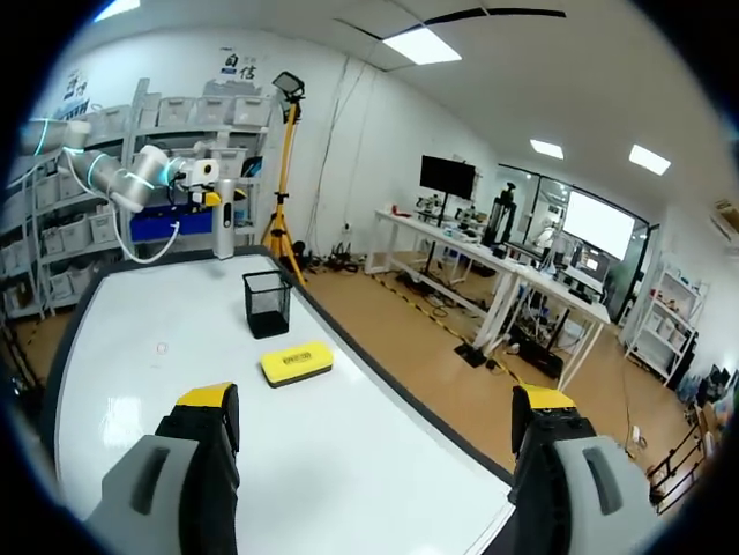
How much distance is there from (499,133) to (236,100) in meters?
4.280

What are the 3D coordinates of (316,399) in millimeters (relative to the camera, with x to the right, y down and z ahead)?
(-83, 165, 312)

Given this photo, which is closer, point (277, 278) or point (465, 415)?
point (277, 278)

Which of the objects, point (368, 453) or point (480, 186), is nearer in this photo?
point (368, 453)

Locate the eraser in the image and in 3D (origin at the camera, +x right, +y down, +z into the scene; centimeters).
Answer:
(297, 361), at (-11.7, 11.7, 33.9)

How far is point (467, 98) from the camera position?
8.347 ft

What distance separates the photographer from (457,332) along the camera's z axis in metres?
2.039

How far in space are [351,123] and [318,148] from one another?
1.749 ft

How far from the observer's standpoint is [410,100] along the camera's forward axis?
2.667 meters

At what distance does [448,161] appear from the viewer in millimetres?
2137

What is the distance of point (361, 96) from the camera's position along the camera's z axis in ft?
7.450

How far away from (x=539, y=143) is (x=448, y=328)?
3.731 meters

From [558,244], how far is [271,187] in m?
3.093

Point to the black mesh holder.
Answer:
(267, 304)

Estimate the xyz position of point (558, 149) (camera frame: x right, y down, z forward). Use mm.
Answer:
(3178, -2318, 2858)

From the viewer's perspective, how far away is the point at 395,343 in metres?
1.756

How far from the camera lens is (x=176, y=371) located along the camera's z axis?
26.6cm

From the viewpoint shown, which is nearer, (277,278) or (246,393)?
(246,393)

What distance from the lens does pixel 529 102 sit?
6.297 ft
